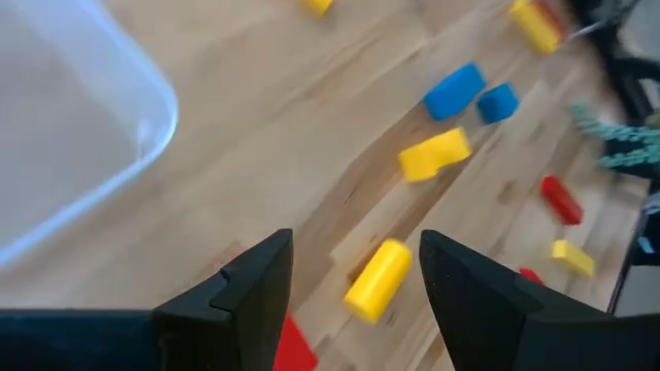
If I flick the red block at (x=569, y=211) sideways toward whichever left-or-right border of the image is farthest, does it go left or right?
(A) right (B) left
(B)

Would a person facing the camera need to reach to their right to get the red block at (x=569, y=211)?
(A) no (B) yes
(A)

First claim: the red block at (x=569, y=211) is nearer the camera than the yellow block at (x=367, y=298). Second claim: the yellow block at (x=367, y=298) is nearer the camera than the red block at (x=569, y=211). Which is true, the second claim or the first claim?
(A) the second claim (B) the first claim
(A)

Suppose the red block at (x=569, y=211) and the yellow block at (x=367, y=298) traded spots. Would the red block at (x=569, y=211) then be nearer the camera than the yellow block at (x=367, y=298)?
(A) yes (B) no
(A)

